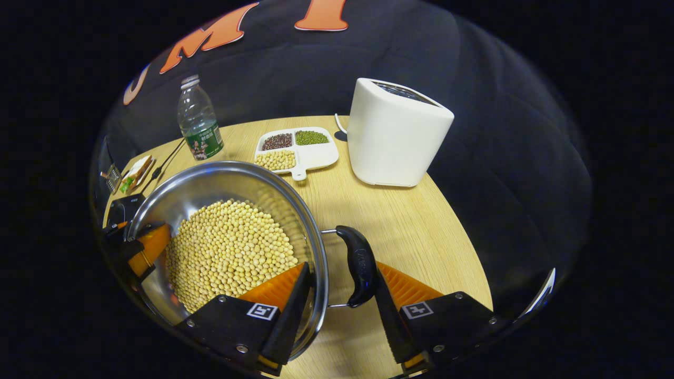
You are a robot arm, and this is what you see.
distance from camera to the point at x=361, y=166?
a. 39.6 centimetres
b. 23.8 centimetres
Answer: b
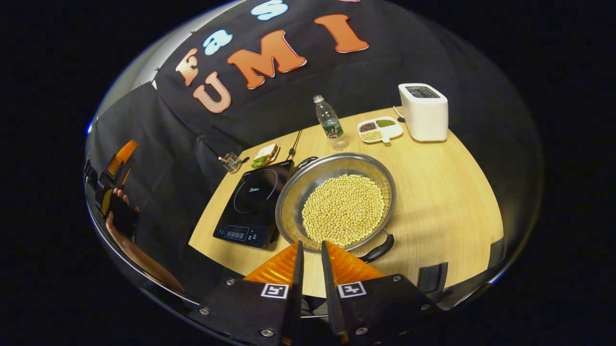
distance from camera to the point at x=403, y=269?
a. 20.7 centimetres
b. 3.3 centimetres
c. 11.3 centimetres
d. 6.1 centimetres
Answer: a
